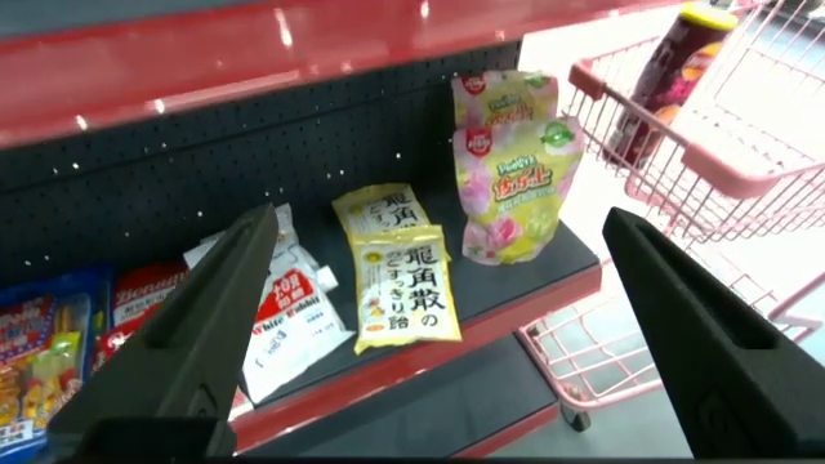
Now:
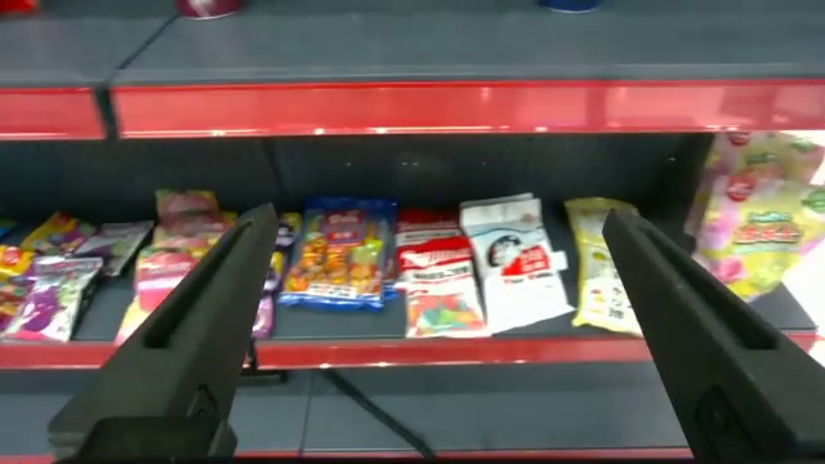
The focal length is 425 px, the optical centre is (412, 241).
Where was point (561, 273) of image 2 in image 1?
[329, 295]
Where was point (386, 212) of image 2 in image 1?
[90, 286]
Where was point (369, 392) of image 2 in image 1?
out of view
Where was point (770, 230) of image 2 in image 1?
[522, 177]
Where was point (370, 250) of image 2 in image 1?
[61, 351]
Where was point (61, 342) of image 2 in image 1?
out of view
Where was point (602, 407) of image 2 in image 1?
[456, 402]
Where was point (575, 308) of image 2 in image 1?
[354, 333]
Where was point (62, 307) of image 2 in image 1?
out of view
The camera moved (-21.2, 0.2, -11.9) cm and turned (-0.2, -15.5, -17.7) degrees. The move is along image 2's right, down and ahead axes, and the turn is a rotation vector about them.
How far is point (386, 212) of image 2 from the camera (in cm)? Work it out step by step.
Same point in image 1: (90, 286)
Lens distortion: small
Without the rotation = (90, 286) rotated by (0.2, 15.5, 17.7) degrees = (243, 209)
Parallax in x = 243 - 386 = -143 px
Pixels from centre = 243 - 412 = -169 px
Depth = (focal length * move right - pixels from centre * move ahead) / parallax = (425 * (-21.2) - (-169) * (-11.9)) / (-143) = (-9010 - 2011.1) / (-143) = -11021.1 / (-143) = 77.1 cm
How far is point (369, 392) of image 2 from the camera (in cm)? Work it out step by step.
Same point in image 1: out of view, so can't triangulate
Depth ~ 95.5 cm
